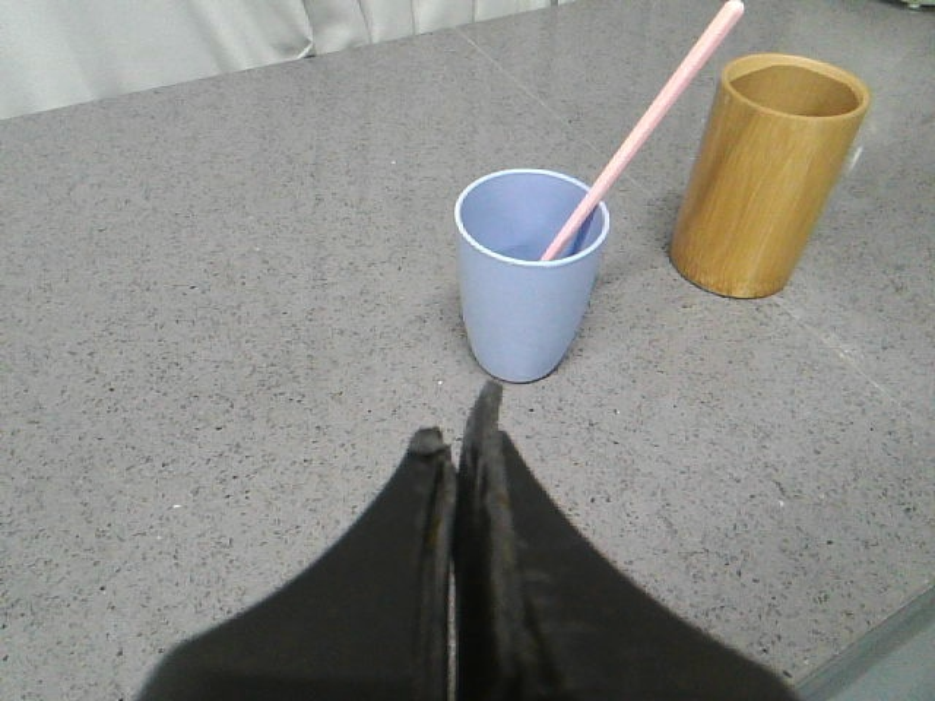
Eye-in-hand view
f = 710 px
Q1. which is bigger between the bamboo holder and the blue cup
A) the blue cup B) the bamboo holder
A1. B)

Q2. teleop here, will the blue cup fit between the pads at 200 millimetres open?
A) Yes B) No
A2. A)

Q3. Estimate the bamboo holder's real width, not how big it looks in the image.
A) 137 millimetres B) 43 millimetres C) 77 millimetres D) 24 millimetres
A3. C)

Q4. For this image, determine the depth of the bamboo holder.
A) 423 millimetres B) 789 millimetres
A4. A)

